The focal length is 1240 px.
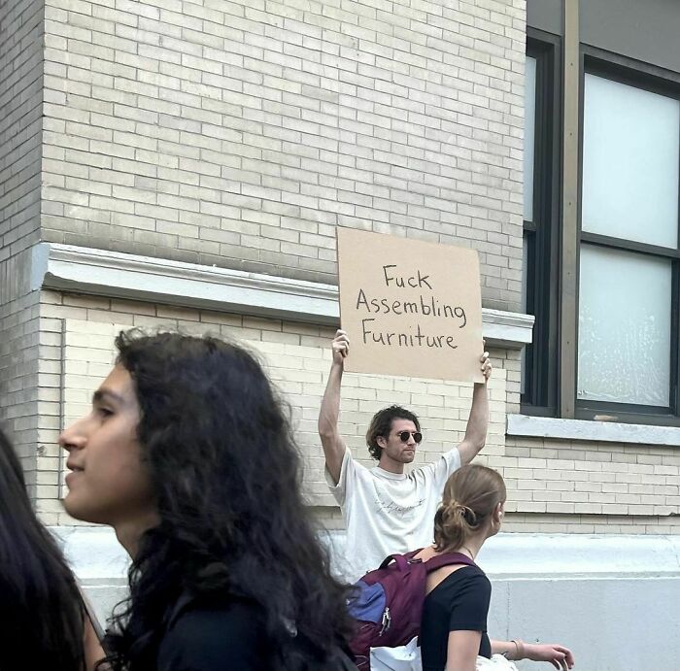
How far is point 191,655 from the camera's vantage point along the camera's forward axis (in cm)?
166

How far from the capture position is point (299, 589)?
186 cm

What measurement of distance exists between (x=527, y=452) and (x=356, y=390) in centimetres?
151

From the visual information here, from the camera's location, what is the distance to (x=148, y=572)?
1.81 meters

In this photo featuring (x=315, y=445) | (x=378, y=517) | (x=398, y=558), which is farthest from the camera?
(x=315, y=445)

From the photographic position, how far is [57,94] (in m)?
6.50

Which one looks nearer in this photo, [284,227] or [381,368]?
[381,368]

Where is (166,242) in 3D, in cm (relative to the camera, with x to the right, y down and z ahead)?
(-95, -51, 677)

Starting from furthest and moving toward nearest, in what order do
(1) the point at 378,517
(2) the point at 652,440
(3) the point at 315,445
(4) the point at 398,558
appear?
(2) the point at 652,440 → (3) the point at 315,445 → (1) the point at 378,517 → (4) the point at 398,558

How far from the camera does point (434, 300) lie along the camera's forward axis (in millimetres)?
6137

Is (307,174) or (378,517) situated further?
(307,174)

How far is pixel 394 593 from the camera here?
400 cm

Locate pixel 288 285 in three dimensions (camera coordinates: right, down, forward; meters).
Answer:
(-0.30, -0.29, 7.05)

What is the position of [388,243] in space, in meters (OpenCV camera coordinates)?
(0.23, -0.45, 6.02)

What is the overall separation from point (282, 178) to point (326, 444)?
7.16 feet

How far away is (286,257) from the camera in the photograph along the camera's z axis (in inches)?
284

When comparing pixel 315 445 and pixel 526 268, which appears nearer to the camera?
pixel 315 445

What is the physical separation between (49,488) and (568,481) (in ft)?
12.2

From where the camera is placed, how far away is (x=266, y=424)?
77.4 inches

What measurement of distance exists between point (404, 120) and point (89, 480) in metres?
6.21

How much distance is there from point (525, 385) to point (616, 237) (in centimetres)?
145

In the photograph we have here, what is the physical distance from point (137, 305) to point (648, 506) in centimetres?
421

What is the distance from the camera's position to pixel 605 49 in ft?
30.4
